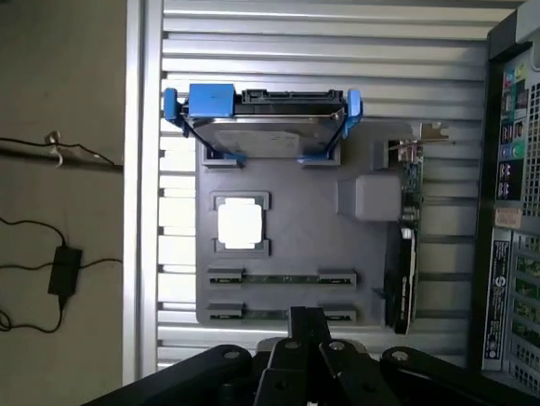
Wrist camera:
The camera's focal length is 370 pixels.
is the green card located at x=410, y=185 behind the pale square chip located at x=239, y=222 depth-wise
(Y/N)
N
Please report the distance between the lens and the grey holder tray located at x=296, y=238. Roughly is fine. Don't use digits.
Thirty-seven centimetres
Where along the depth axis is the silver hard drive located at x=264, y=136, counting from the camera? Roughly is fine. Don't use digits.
Twenty-six centimetres
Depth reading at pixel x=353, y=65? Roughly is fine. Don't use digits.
Thirty-seven centimetres
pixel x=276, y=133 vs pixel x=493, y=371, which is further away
Pixel x=493, y=371
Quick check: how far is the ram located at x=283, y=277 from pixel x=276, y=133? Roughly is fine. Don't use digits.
Seventeen centimetres
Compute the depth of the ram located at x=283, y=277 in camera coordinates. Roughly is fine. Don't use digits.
Thirty-seven centimetres
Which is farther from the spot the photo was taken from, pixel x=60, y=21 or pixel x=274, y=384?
Pixel x=60, y=21
